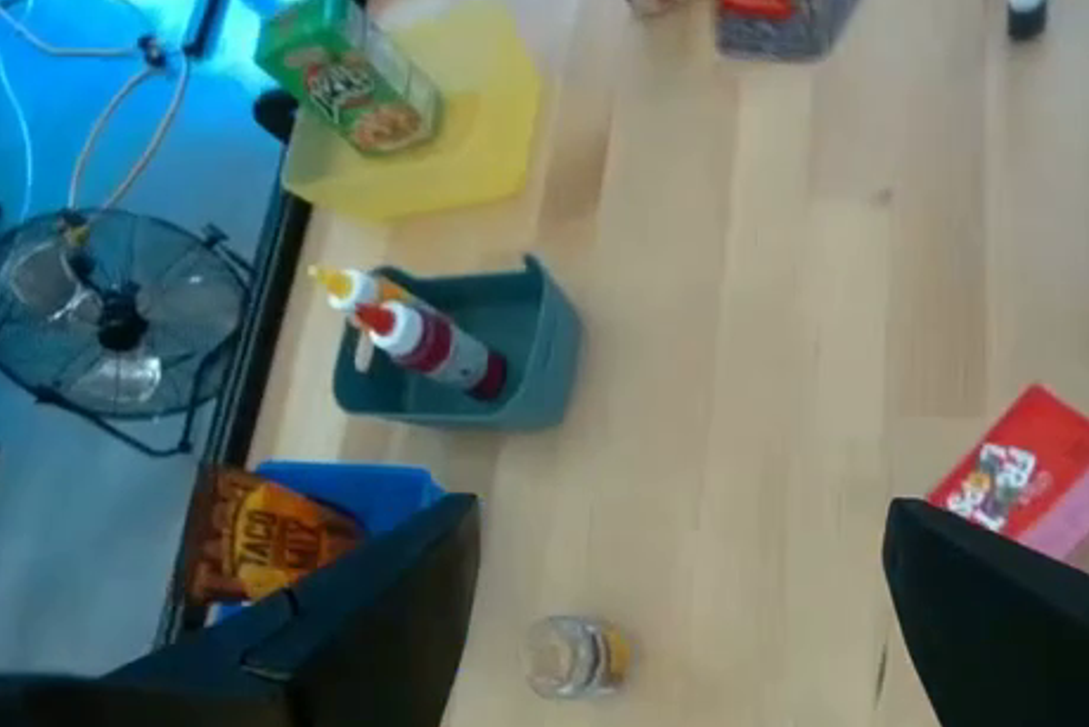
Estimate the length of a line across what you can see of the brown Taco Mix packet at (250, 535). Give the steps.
Physical span: about 11.3 cm
Edge pixels: (185, 535), (363, 535)
Apparent span = 363 - 185 = 178 px
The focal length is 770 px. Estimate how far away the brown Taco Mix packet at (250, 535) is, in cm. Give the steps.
Depth = focal length * physical span / apparent span = 770 * 11.3 / 178 = 48.9 cm
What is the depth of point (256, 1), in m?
2.564
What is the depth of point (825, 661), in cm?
36.7
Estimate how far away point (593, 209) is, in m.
0.517
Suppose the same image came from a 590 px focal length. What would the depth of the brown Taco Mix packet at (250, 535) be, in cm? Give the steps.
Depth = focal length * physical span / apparent span = 590 * 11.3 / 178 = 37.5 cm
